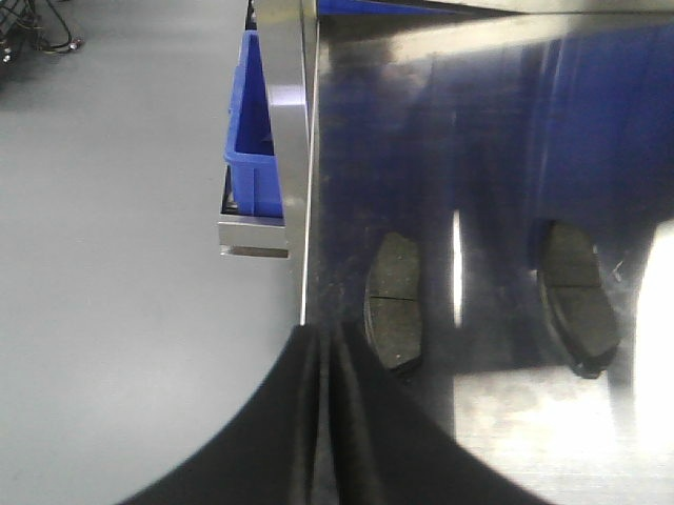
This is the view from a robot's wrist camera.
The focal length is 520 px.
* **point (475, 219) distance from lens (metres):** 0.380
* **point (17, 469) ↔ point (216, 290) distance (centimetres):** 53.0
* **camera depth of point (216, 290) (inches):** 49.9
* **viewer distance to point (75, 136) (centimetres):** 156.2
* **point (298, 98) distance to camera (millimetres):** 616
